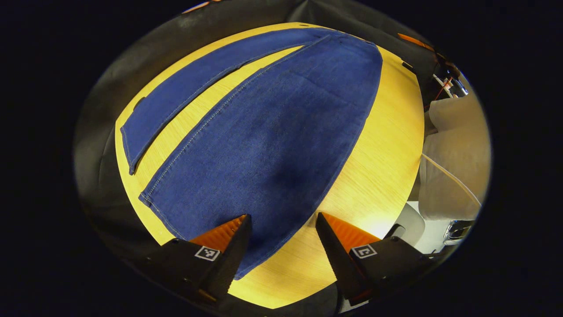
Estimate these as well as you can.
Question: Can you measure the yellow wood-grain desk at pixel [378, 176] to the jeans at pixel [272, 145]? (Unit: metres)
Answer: 0.142 m

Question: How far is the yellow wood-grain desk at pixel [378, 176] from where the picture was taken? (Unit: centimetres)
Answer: 15.1 cm

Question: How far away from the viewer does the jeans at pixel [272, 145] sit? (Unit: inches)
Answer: 6.1 in

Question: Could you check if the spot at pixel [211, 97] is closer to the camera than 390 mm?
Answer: Yep

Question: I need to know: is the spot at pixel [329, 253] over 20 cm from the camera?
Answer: Nope

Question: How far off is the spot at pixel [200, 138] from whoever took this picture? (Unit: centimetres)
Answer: 16.0 cm

